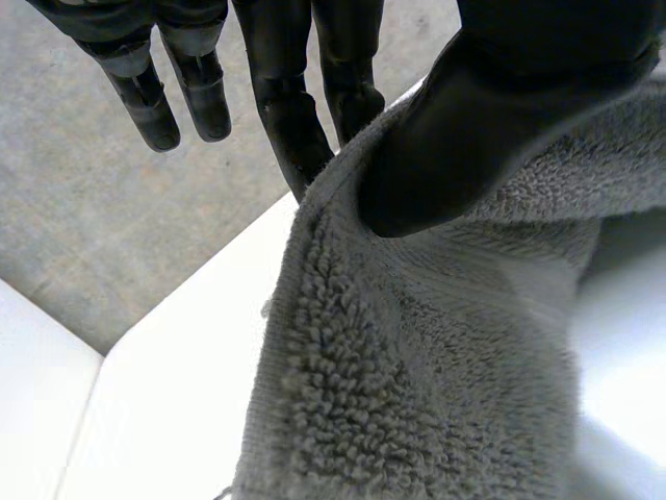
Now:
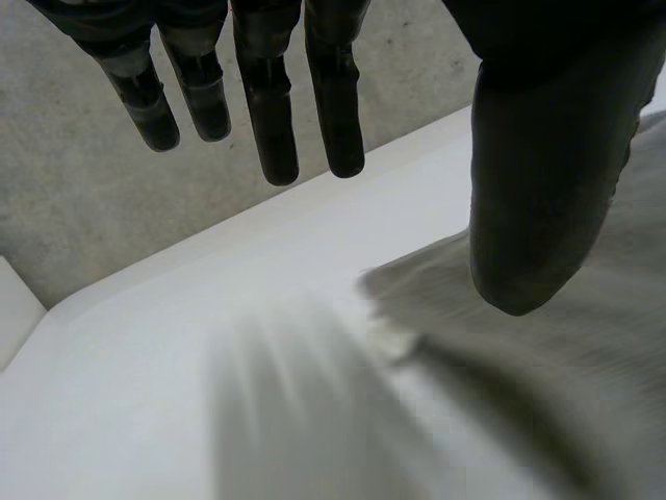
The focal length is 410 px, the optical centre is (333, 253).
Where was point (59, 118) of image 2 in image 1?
[66, 182]
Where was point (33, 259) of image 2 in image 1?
[80, 314]
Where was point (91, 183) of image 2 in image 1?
[110, 233]
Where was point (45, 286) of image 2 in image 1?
[96, 335]
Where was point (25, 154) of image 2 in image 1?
[46, 223]
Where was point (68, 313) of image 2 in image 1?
[122, 354]
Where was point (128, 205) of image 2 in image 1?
[148, 244]
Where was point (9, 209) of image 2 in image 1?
[47, 276]
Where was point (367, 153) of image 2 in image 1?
hidden
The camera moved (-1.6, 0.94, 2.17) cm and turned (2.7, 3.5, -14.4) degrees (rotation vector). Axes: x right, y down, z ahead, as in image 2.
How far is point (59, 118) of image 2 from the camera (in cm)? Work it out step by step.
In image 1: (66, 182)
Lens distortion: small
With the camera's turn undone = (66, 182) rotated by (-2.7, -3.5, 14.4) degrees = (57, 130)
Disparity in y = 130 - 118 = 12 px
Pixels from centre = 130 - 253 = -123 px
Depth = (focal length · move down - pixels from centre · move ahead) / disparity = (410 · 0.94 - (-123) · 2.17) / 12 = (385.4 - (-266.91)) / 12 = 652.31 / 12 = 54.4 cm
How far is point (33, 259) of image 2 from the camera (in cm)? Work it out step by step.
In image 1: (80, 314)
Lens distortion: small
With the camera's turn undone = (80, 314) rotated by (-2.7, -3.5, 14.4) degrees = (33, 265)
Disparity in y = 265 - 259 = 6 px, too small to triangulate
Estimated depth ≈ 59.2 cm
